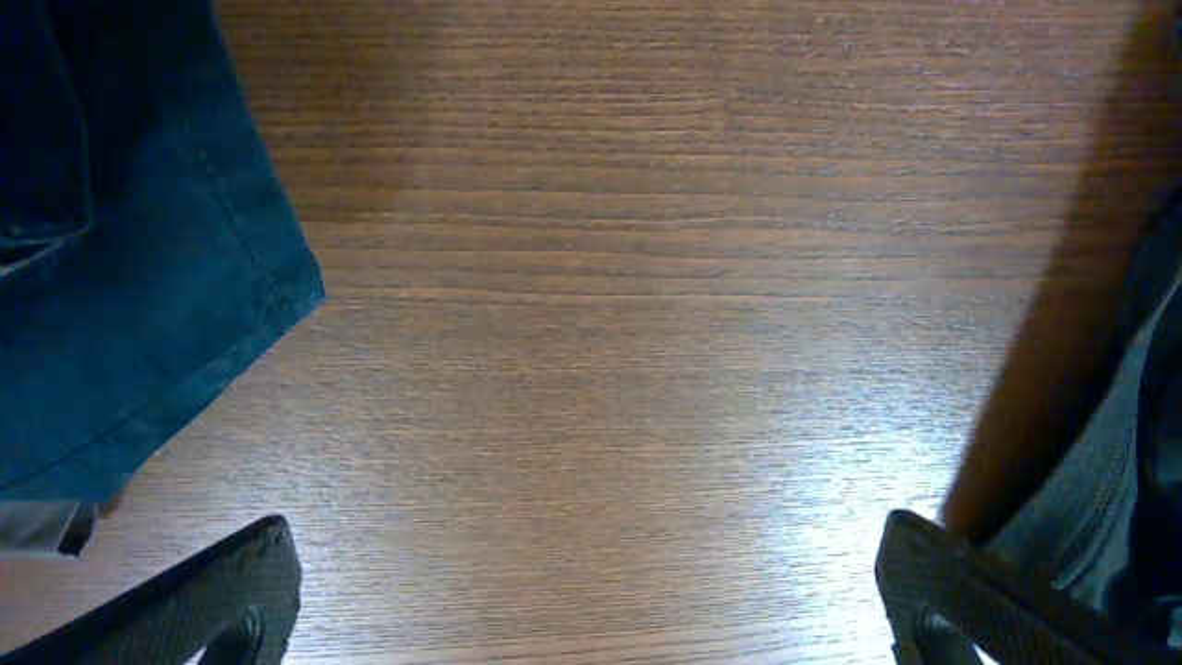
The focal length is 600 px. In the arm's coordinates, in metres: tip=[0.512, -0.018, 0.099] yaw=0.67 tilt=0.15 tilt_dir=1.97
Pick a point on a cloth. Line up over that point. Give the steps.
Cloth: pixel (161, 270)
Spot straight below the gripper: (577, 340)
Error right in the image: about -0.085 m
Error up in the image: about 0.036 m
Image right, in the arm's axes = (cos(yaw), sin(yaw)) = (cos(0.67), sin(0.67)) = (0.784, 0.621)
Image up, in the arm's axes = (-sin(yaw), cos(yaw)) = (-0.621, 0.784)
Move = error right * image right + error up * image up = -0.085 * (0.784, 0.621) + 0.036 * (-0.621, 0.784) = (-0.089, -0.025) m
Target = tip + move = (0.512, -0.018) + (-0.089, -0.025) = (0.423, -0.043) m
Length of the move = sqrt((-0.089)^2 + (-0.025)^2) = 0.092 m
Lined up before moving (within 0.02 m)? 0.092 >= 0.02, so no
